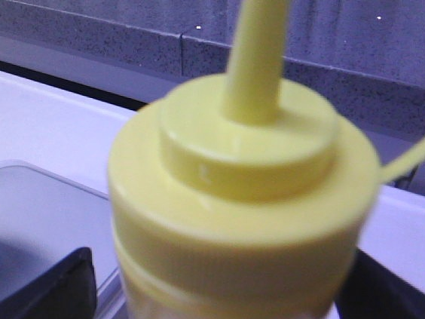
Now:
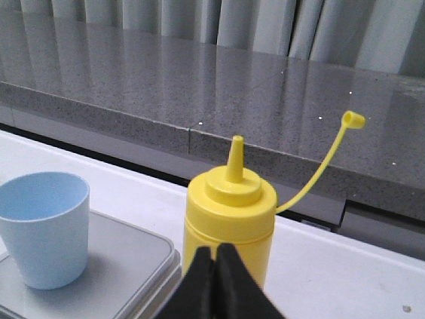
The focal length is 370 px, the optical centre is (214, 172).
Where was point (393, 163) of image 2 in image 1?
out of view
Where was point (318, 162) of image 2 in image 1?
[389, 80]
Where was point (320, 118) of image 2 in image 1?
[379, 17]
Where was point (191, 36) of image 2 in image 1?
out of view
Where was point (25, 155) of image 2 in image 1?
out of view
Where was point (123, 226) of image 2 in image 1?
[70, 192]
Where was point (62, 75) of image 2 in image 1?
out of view
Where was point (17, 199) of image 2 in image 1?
out of view
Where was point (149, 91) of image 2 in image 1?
out of view
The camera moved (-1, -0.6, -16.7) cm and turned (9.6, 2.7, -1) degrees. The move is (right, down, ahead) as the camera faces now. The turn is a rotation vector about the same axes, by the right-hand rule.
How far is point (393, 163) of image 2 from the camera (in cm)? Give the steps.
In image 1: out of view, so can't triangulate
Estimated depth ≈ 47.3 cm
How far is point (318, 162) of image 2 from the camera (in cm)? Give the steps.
In image 1: (389, 80)
Lens distortion: small
Without the rotation = (389, 80) rotated by (-9.6, -2.7, 1) degrees = (365, 148)
Shift in x = 365 − 318 = 47 px
Pixels from centre = 365 − 214 = 151 px
Depth = (focal length × move right − pixels from centre × move ahead) ÷ shift = (370 × (-1) − 151 × (-16.7)) ÷ 47 = (-370 − (-2521.7)) ÷ 47 = 2151.7 ÷ 47 = 45.8 cm
